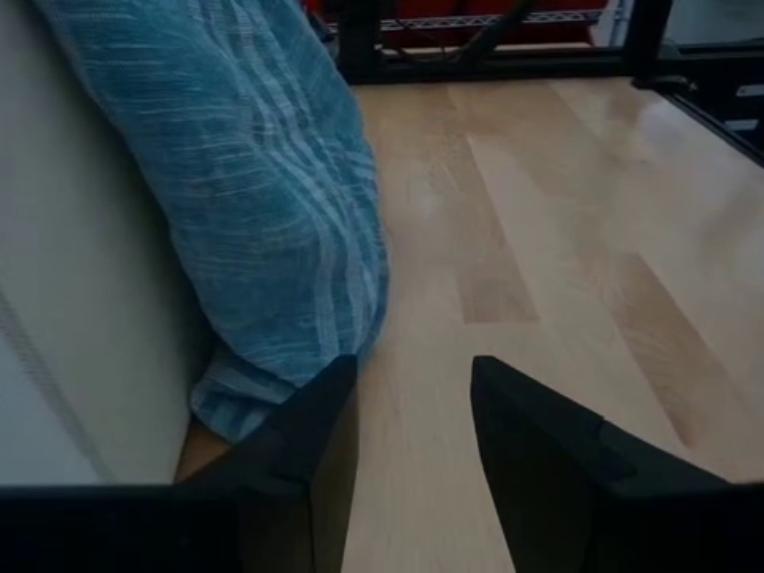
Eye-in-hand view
- End effector frame, image vertical: up or down toward the teal garment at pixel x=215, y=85?
- Up.
- Is the gripper currently to the right of the teal garment, so that it must move left?
- Yep.
